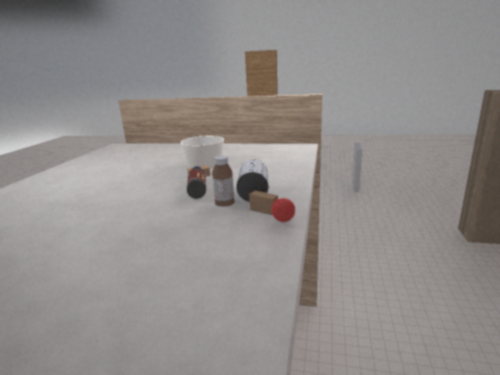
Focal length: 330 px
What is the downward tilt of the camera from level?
21°
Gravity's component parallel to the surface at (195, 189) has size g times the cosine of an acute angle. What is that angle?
0°
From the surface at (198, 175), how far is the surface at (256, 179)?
164 mm
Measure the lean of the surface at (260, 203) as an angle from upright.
0°
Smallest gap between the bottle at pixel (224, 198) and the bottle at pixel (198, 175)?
32 mm
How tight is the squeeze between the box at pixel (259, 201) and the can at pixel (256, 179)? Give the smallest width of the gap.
19 mm
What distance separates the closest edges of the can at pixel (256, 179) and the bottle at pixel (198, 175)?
76 mm
